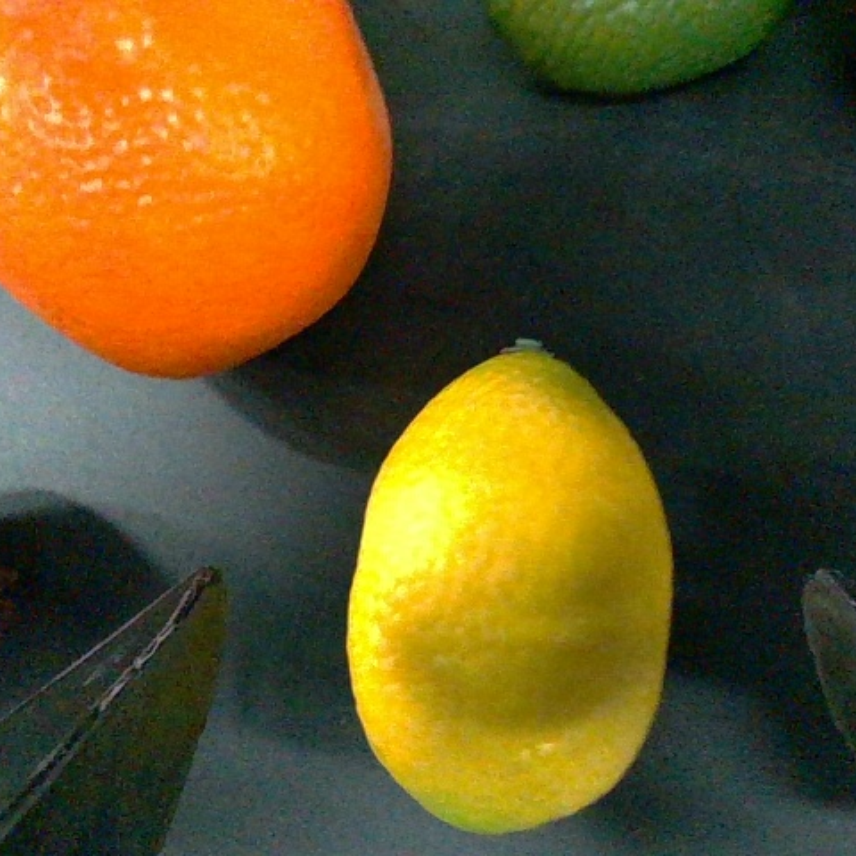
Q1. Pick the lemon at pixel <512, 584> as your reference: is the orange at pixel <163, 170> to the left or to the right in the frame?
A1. left

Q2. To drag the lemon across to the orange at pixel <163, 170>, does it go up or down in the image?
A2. up

